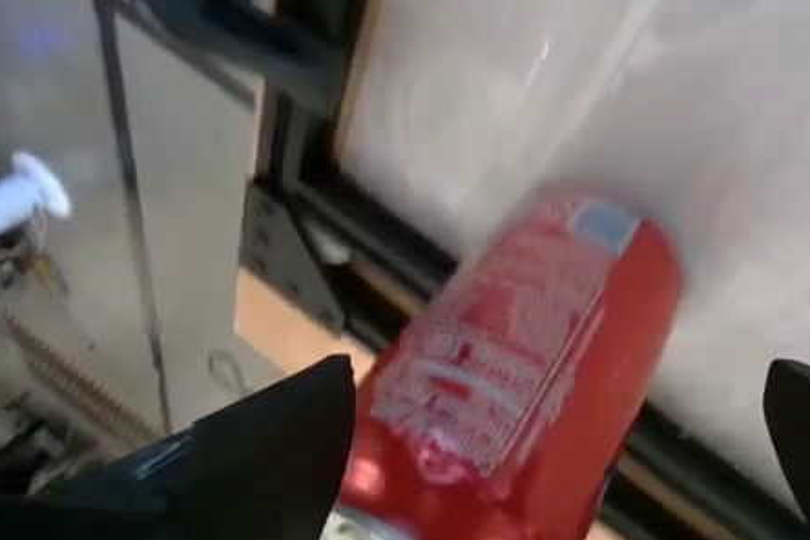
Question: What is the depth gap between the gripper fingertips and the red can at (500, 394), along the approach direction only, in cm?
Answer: Around 1.9 centimeters

